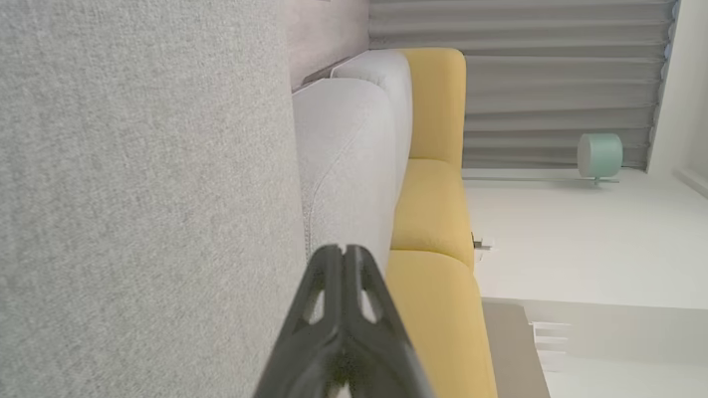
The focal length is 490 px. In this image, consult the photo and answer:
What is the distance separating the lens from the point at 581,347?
2016 millimetres

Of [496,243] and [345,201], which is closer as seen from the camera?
[345,201]

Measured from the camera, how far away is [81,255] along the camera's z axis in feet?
0.47

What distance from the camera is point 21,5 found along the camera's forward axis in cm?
12.4

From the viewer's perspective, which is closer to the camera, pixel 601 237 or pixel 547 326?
pixel 547 326

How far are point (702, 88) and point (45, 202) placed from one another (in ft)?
13.31

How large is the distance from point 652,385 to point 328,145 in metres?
1.81

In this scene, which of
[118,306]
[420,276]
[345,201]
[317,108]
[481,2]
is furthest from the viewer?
[481,2]

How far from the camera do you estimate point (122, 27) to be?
0.17m

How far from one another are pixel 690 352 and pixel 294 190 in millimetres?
2201

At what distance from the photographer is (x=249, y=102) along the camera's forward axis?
28.3 cm

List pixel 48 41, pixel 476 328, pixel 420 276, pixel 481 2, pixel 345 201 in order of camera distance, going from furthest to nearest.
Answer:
1. pixel 481 2
2. pixel 420 276
3. pixel 476 328
4. pixel 345 201
5. pixel 48 41

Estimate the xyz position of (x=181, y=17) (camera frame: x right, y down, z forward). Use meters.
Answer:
(-0.073, -0.077, 0.207)

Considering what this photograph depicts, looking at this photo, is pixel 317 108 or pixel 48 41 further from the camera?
pixel 317 108

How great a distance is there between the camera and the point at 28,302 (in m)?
0.12

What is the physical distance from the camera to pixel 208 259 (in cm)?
22.3

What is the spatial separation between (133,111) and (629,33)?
3.81 m

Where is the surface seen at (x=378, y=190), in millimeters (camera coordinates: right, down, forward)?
(55, -18, 1096)

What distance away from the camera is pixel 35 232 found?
127mm

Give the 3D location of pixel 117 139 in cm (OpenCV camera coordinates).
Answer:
(-7.9, -2.0, 16.0)

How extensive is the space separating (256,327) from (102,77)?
17.7 cm

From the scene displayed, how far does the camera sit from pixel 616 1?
3.24m

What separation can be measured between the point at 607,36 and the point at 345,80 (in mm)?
2613
